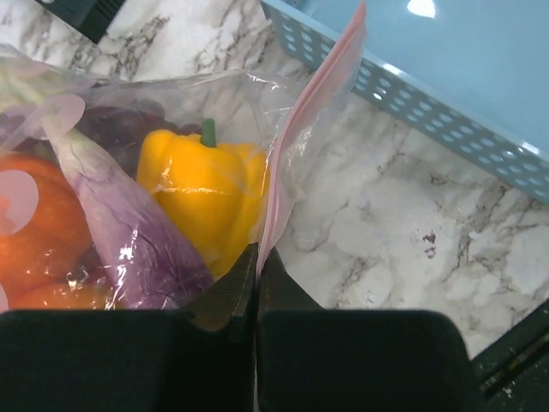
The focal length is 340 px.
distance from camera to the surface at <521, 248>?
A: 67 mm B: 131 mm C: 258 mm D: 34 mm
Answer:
C
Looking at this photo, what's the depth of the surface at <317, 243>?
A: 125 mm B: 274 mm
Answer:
B
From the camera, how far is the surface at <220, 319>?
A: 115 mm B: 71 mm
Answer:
B
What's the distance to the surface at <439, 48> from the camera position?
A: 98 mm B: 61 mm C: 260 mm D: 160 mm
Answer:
C
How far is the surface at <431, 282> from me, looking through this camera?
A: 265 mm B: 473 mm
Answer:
A
